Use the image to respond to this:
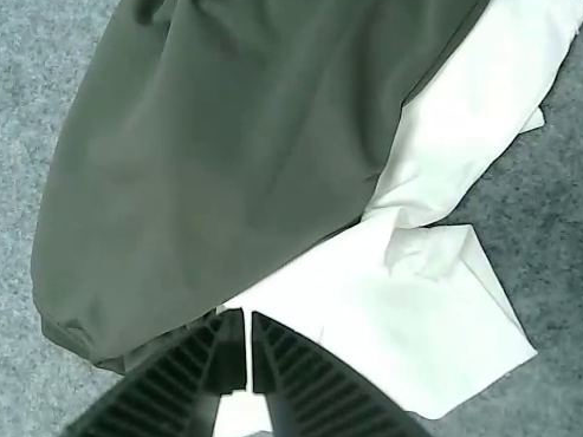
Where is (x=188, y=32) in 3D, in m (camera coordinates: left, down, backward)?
(0.046, -0.083, -0.239)

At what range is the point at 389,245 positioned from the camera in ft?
0.762

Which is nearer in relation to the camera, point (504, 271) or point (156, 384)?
point (156, 384)

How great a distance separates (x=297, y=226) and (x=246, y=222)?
0.023 m

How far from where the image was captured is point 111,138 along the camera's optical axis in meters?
0.256

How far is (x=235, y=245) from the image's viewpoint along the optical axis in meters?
0.237

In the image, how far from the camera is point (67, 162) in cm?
26.8

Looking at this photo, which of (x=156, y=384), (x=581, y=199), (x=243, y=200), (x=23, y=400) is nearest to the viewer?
(x=156, y=384)

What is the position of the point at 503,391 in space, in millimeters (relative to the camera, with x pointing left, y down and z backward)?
(-102, 83, -259)

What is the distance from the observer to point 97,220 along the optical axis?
0.839 ft

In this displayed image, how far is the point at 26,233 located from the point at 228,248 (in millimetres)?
139

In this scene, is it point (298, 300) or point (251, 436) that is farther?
point (251, 436)

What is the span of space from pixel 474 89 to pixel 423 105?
0.023 meters

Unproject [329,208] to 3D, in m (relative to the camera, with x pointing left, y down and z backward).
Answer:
(-0.017, -0.004, -0.238)

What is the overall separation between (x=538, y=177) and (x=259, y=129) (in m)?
0.138

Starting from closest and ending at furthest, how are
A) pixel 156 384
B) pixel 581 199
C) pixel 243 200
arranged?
1. pixel 156 384
2. pixel 243 200
3. pixel 581 199

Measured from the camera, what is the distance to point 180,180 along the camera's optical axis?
0.234m

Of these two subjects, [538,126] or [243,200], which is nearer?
[243,200]

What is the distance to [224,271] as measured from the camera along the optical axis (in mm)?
239

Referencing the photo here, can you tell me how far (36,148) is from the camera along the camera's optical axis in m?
0.305

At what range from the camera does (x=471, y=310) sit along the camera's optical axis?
0.846 feet

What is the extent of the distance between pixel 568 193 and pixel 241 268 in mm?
161

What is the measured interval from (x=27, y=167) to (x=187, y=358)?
242 mm
